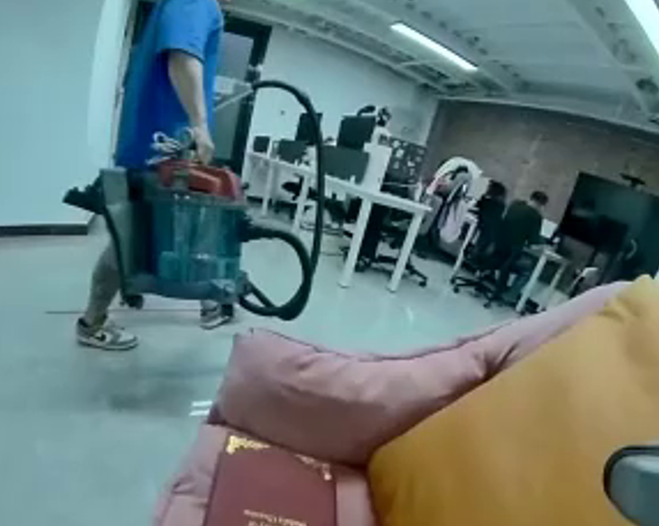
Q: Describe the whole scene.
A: This is an office with a shiny floor, white desks, monitors and a brick wall at the back. A person walks by on the left carrying a vacuum cleaner with a black hose, while others are at the desks farther away. In the foreground is a pink sofa with a dark red book and a mustard-yellow cushion on it.
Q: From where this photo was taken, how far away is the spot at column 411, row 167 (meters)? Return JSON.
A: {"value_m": 2.63}
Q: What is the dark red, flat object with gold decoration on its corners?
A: It looks like a hardcover book.
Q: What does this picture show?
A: It shows an office where someone carries a vacuum cleaner past a pink sofa, with people at desks in the background.
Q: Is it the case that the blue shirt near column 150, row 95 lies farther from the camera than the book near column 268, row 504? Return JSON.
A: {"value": true}
